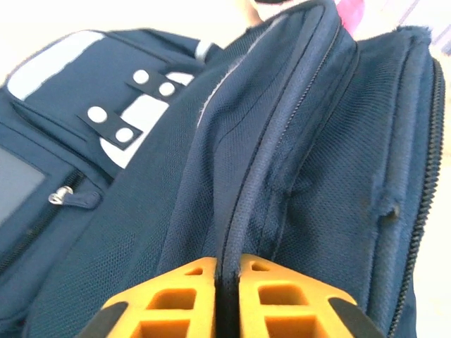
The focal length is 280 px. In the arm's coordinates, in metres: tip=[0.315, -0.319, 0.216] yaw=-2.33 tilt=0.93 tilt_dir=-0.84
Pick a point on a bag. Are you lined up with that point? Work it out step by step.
Bag: pixel (303, 162)
Where the gripper would land if lowered vertically: (225, 267)
Error right in the image ≈ 0.029 m
Error up in the image ≈ 0.038 m
Image right, in the arm's axes = (cos(yaw), sin(yaw)) = (cos(-2.33), sin(-2.33)) = (-0.688, -0.725)
Image up, in the arm's axes = (-sin(yaw), cos(yaw)) = (0.725, -0.688)
Move = error right * image right + error up * image up = 0.029 * (-0.688, -0.725) + 0.038 * (0.725, -0.688) = (0.008, -0.047) m
New position = tip + move = (0.315, -0.319) + (0.008, -0.047) = (0.323, -0.366) m
Distance to move = sqrt(0.008^2 + (-0.047)^2) = 0.048 m
Lined up (within 0.02 m)? 0.048 >= 0.02, so no
